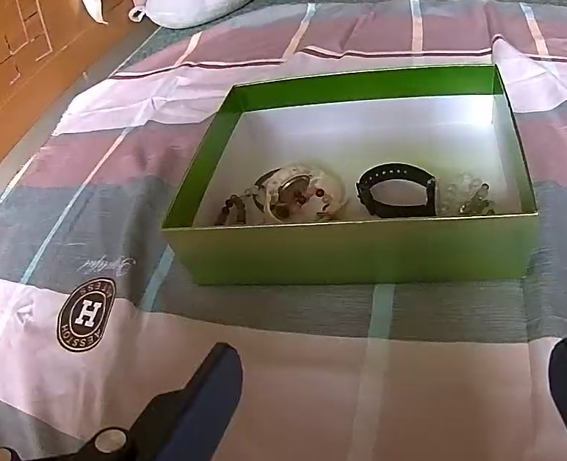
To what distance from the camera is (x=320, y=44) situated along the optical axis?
0.643 metres

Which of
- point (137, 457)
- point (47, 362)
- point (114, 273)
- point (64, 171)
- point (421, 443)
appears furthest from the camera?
point (64, 171)

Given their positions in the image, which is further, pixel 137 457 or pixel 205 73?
pixel 205 73

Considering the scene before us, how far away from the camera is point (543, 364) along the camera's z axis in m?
0.256

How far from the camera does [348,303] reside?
33.6 cm

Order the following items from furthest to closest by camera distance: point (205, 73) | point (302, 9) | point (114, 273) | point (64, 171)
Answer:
point (302, 9)
point (205, 73)
point (64, 171)
point (114, 273)

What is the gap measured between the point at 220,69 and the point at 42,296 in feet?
1.393

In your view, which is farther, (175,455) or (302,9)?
(302,9)

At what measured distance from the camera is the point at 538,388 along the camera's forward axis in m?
0.246

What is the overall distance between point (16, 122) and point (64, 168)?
0.575 ft

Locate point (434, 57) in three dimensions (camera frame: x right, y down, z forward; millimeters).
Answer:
(195, -235, 555)

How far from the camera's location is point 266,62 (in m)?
0.652

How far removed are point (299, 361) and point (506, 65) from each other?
422 millimetres

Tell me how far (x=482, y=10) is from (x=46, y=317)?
0.738m

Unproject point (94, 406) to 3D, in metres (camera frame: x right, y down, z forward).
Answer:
(-0.165, 0.141, 0.334)

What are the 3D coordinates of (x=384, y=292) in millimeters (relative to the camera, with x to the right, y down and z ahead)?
(75, 47, 332)

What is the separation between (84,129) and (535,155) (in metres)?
0.645

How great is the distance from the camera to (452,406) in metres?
0.260

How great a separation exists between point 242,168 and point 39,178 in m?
0.361

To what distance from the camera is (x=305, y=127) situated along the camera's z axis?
1.587 ft

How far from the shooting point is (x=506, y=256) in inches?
11.35

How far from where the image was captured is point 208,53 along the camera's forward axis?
728 millimetres

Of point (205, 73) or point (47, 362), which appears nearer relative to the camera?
point (47, 362)
